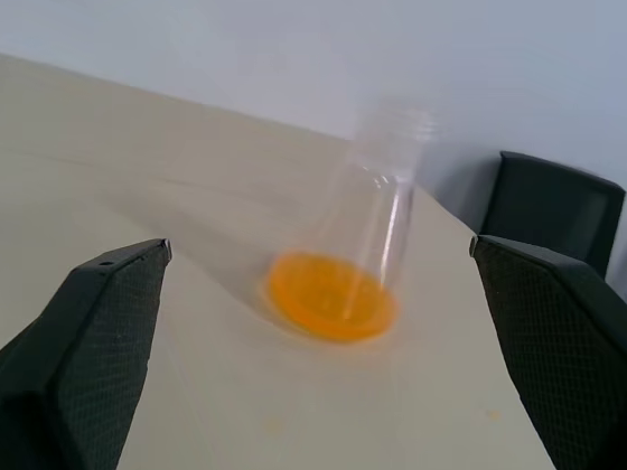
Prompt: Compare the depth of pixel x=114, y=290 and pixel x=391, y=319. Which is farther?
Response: Pixel x=391, y=319

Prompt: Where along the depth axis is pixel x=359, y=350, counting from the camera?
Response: 30 cm

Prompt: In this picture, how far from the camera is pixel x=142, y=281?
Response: 9 cm

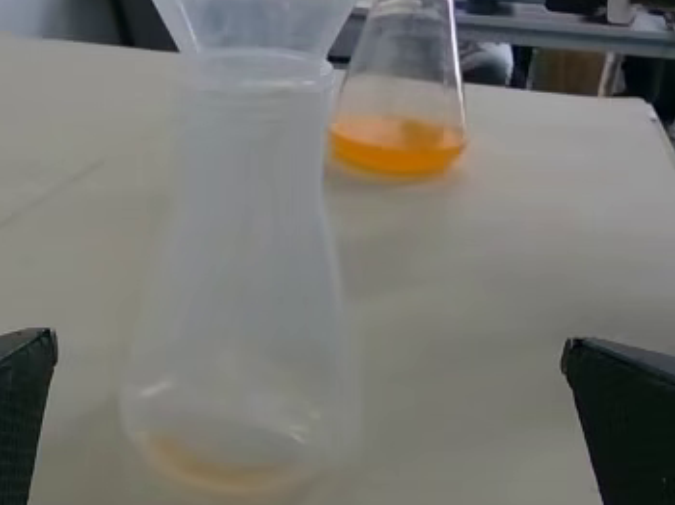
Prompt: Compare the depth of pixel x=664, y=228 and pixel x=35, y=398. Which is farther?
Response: Pixel x=664, y=228

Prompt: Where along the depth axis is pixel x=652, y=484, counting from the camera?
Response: 8 cm

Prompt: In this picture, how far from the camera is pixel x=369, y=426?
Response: 27 cm

